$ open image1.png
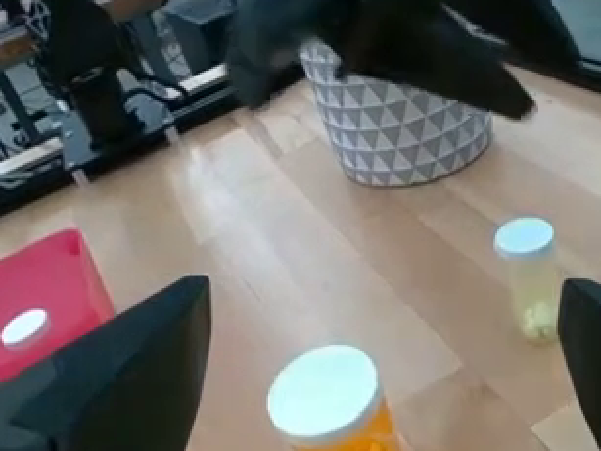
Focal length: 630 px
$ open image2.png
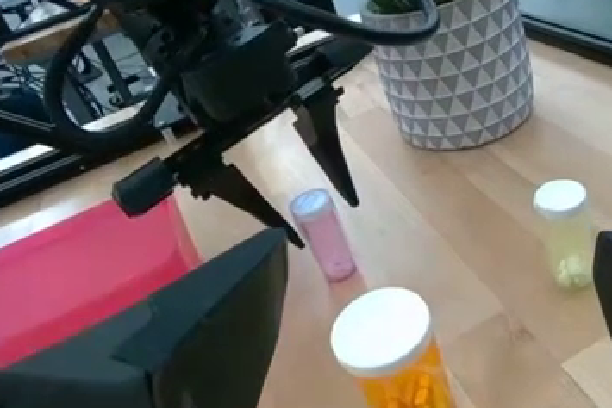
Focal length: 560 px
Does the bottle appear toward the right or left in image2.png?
Right.
